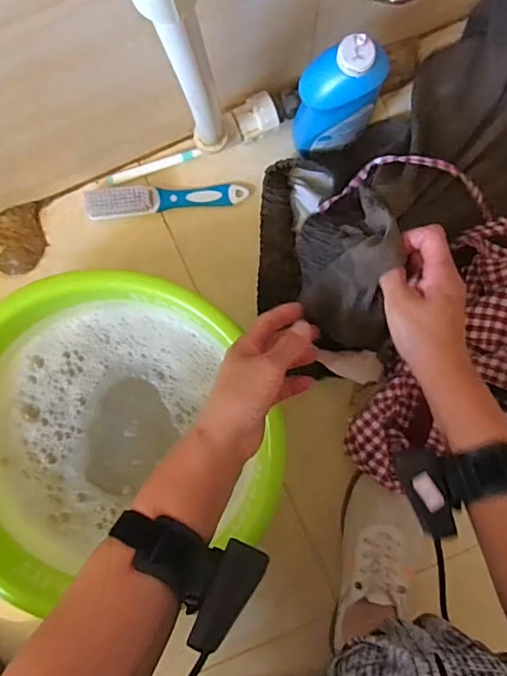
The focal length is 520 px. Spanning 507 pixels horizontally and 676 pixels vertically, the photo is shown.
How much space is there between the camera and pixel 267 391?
38.7 cm

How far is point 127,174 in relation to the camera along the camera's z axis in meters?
0.62

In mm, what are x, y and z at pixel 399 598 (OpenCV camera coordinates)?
(157, 280, 552)

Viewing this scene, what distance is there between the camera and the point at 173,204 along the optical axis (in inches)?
24.33

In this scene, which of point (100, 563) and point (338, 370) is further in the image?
point (338, 370)

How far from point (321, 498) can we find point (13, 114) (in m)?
0.52

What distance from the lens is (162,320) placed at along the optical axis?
1.899 feet

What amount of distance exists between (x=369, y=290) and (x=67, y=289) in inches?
11.73

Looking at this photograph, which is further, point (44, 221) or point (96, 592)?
point (44, 221)

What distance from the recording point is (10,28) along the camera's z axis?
1.180ft

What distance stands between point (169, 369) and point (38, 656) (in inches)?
12.86

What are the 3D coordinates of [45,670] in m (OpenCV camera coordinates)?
(-0.110, 0.177, 0.284)

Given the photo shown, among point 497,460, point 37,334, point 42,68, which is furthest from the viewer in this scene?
point 37,334

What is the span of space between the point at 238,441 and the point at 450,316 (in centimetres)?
18.7

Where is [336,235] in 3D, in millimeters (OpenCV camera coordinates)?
(76, -93, 466)

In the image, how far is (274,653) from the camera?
67.4 cm

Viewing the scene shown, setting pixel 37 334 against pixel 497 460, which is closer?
pixel 497 460

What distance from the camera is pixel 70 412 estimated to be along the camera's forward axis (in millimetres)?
587

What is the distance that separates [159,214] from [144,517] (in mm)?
386

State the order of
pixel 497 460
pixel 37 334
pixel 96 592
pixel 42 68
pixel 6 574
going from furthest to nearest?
pixel 37 334
pixel 6 574
pixel 42 68
pixel 497 460
pixel 96 592

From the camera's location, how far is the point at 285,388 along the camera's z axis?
1.577ft

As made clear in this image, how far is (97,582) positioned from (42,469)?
0.965 ft

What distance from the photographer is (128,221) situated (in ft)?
2.07
